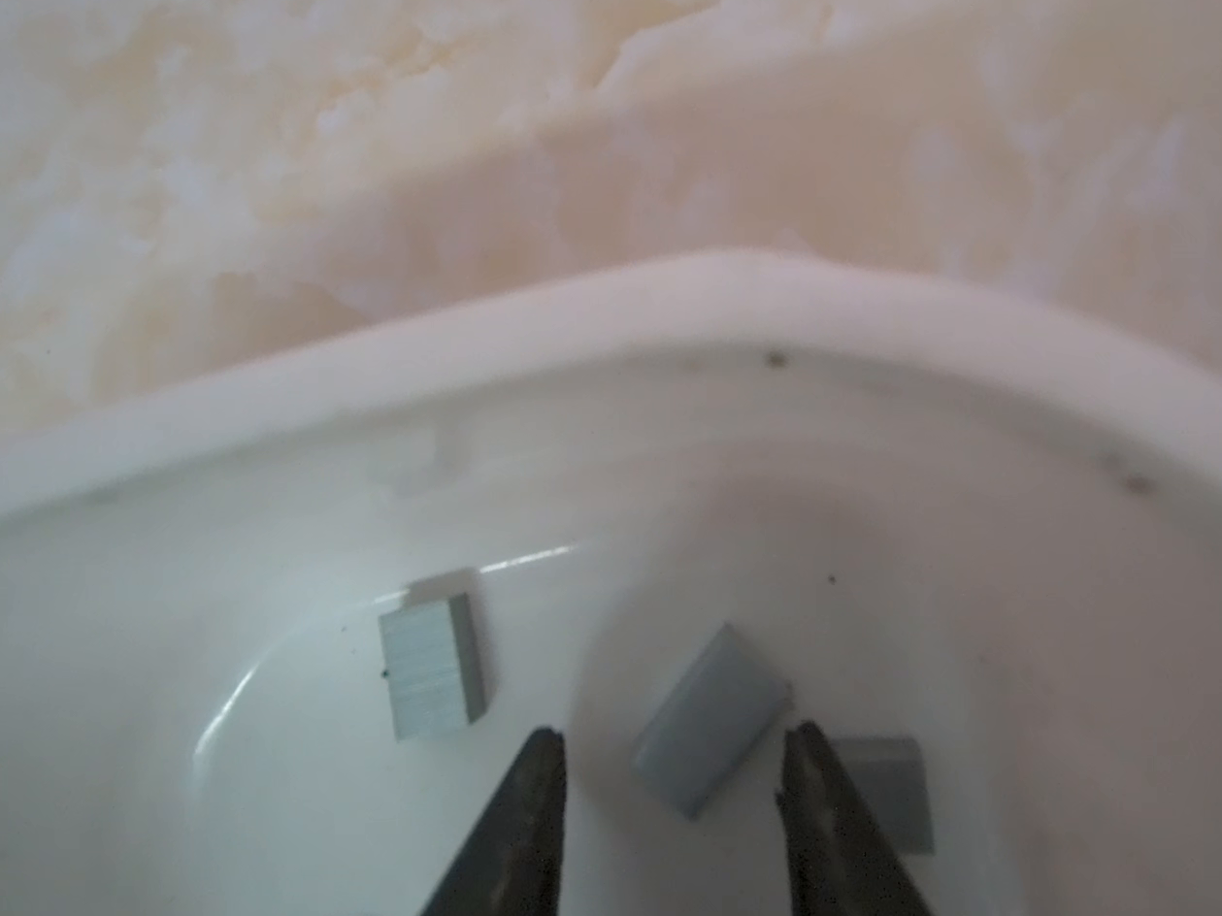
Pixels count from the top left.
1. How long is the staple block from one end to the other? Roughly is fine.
1 in
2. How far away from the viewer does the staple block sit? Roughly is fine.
4 in
